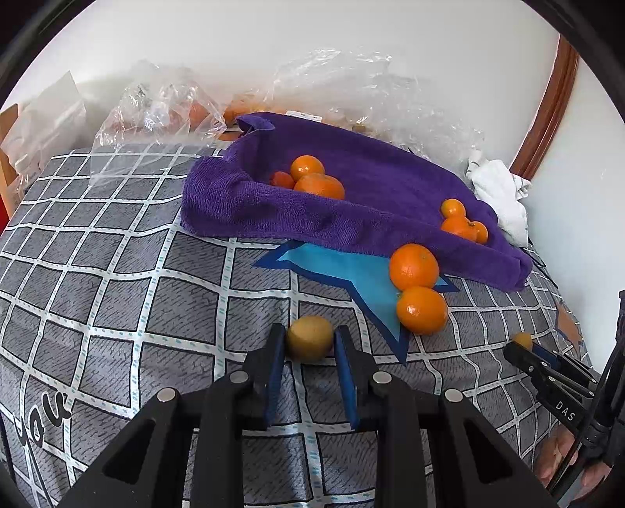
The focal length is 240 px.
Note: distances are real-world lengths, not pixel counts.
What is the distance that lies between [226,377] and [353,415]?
4.5cm

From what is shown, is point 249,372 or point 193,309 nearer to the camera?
point 249,372

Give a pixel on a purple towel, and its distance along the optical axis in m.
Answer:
(371, 187), 0.259 m

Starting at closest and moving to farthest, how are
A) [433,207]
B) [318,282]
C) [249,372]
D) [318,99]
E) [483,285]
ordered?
[249,372] < [318,282] < [483,285] < [433,207] < [318,99]

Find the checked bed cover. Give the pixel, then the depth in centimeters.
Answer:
(116,273), 11.6 centimeters

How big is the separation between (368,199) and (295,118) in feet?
0.506

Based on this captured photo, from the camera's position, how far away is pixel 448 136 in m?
0.359

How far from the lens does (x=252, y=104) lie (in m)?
0.305

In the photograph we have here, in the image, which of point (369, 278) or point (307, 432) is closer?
point (307, 432)

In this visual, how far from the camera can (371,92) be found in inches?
13.01

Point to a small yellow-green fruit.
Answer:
[309,345]

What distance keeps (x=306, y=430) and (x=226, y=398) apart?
0.049m

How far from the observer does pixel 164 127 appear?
0.207 meters

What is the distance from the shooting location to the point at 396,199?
0.845 feet

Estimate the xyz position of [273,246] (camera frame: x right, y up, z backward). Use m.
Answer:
(-0.024, 0.017, -0.164)

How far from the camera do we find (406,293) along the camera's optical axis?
0.480 feet

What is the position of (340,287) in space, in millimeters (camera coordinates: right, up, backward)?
(21, -11, -159)

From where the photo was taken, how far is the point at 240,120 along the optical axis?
0.245 m

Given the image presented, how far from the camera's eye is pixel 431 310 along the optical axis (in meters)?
0.133

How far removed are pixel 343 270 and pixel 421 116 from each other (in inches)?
15.19
